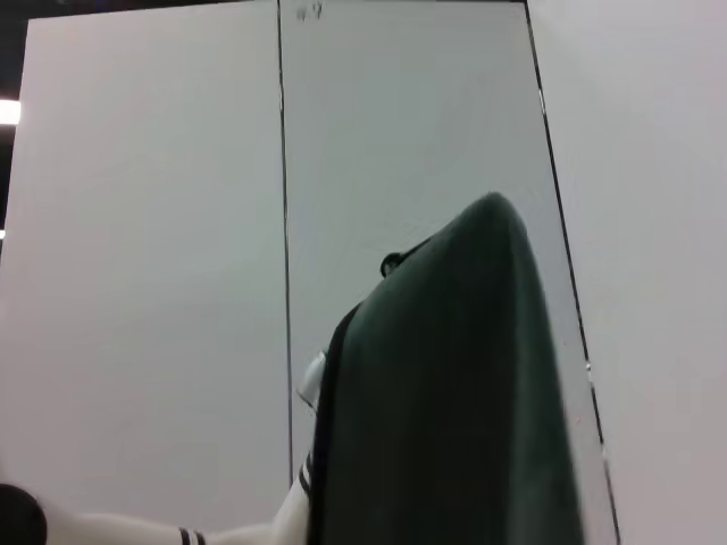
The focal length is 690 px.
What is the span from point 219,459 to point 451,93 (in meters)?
0.579

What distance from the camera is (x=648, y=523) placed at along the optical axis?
0.809 metres

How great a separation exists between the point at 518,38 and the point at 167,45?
20.06 inches

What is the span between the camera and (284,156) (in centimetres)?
97.2

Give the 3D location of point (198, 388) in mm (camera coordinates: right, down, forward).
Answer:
(-221, 147, 882)

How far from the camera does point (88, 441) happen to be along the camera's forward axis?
0.842 meters

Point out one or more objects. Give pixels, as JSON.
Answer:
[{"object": "towel", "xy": [454, 397]}]

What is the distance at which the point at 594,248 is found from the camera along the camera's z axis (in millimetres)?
873

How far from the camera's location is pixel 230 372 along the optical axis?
89.3 cm

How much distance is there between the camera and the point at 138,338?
895mm

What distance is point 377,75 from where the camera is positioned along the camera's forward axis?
39.08 inches

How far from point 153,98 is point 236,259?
10.88 inches

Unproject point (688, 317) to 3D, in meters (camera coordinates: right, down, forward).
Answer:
(0.360, 0.049, 0.786)

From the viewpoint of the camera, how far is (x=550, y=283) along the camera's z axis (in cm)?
88.2

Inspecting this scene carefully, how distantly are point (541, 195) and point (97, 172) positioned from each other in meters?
0.609
